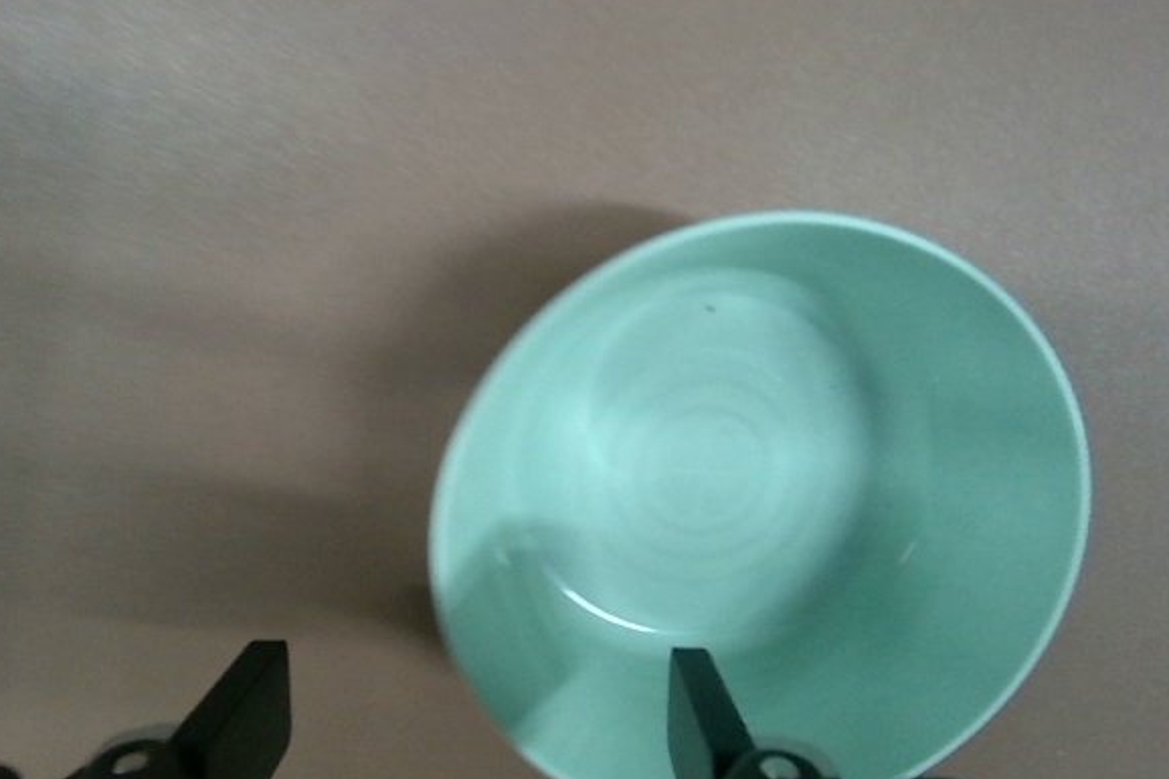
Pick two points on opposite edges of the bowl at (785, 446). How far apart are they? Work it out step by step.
Real span ≈ 12.0 cm
Opposite edges: (432, 552), (1088, 471)
Span in pixels = √((1088 - 432)² + (552 - 471)²) = 661 px
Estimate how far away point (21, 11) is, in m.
0.153
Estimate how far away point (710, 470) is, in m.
0.182
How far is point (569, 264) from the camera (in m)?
0.171
